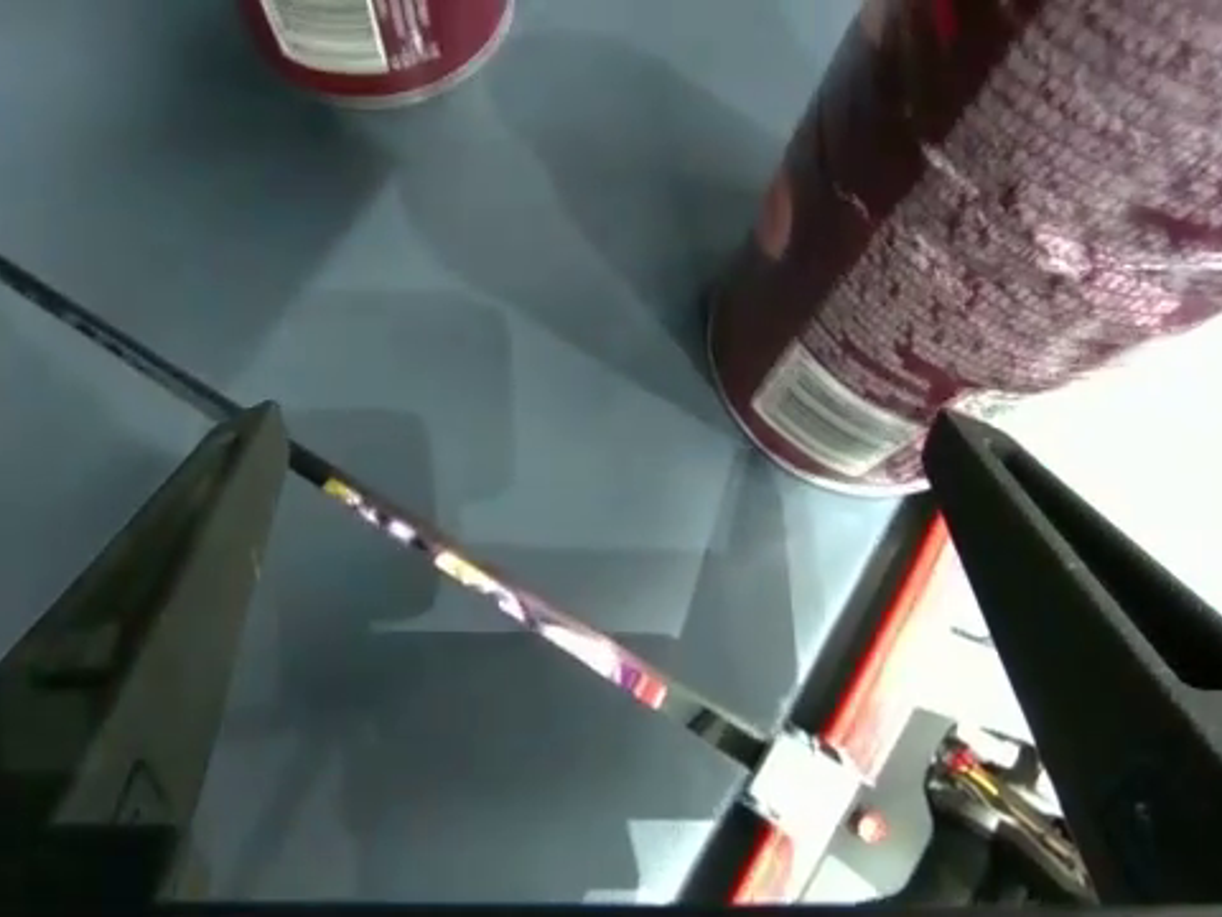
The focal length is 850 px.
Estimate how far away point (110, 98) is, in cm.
21.3
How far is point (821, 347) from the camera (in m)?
0.142
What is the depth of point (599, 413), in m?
0.188
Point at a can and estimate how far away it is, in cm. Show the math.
Pixel: (372, 52)
Endpoints: (266, 53), (490, 53)
Size in the image = 490 - 266 = 224 px
Actual size ~ 5.2 cm
Depth = focal length * actual size / size in the image = 850 * 5.2 / 224 = 19.7 cm
